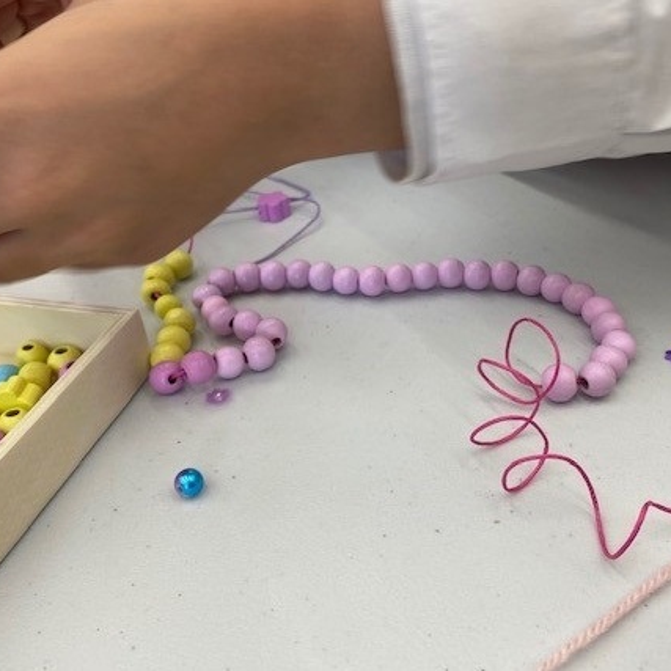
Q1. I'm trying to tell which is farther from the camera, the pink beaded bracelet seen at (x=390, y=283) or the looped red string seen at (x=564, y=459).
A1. The pink beaded bracelet

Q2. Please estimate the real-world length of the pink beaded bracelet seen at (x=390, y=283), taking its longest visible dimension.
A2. 13.1 centimetres

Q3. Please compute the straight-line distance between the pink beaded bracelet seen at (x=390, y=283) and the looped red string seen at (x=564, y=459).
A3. 9.6 centimetres

